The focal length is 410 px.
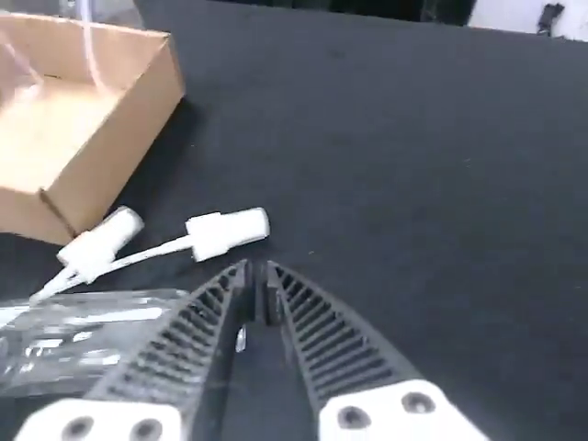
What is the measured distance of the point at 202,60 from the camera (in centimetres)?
33.6

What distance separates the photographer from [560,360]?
0.196 metres

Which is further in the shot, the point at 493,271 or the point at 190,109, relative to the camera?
the point at 190,109

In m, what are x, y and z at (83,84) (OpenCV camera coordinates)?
(-0.171, -0.108, 0.327)

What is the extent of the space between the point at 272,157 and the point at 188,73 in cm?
11.4

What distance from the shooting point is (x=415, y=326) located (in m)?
0.206

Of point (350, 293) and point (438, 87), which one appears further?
point (438, 87)

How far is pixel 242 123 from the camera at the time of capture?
0.292 metres

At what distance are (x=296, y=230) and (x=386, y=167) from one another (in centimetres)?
7.5

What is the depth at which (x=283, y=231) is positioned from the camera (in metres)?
0.239

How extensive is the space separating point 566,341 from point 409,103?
0.184 m

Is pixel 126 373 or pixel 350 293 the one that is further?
pixel 350 293

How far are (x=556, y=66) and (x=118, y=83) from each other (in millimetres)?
340

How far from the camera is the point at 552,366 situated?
0.195m

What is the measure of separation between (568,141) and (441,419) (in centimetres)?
26.9

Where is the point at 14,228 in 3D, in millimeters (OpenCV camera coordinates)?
(-165, 4, 238)

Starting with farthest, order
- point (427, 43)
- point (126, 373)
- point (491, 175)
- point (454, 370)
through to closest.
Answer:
point (427, 43)
point (491, 175)
point (454, 370)
point (126, 373)

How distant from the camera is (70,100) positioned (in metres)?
0.315

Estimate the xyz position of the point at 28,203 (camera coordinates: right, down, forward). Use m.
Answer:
(-0.138, -0.009, 0.210)

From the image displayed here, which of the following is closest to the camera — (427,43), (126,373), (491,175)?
(126,373)

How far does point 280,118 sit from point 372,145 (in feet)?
0.225

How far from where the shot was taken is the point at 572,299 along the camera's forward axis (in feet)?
0.701

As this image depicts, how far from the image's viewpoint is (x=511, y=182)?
0.259 meters
